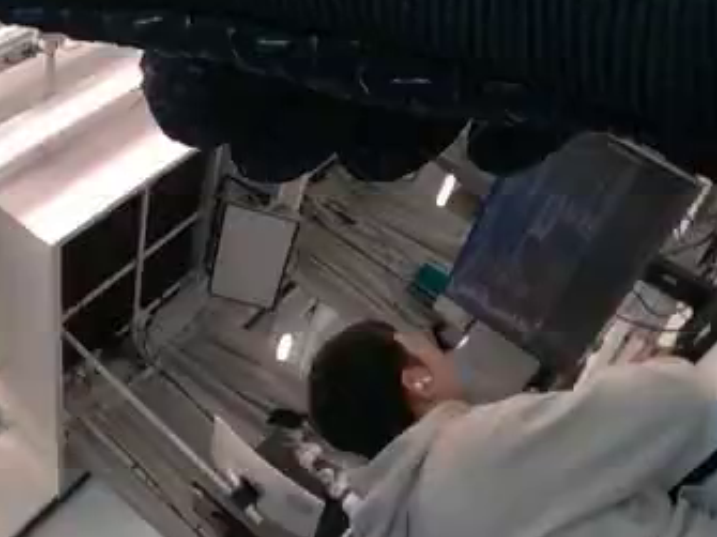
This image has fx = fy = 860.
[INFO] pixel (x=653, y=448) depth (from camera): 1011 mm.
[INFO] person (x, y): (x=540, y=478)
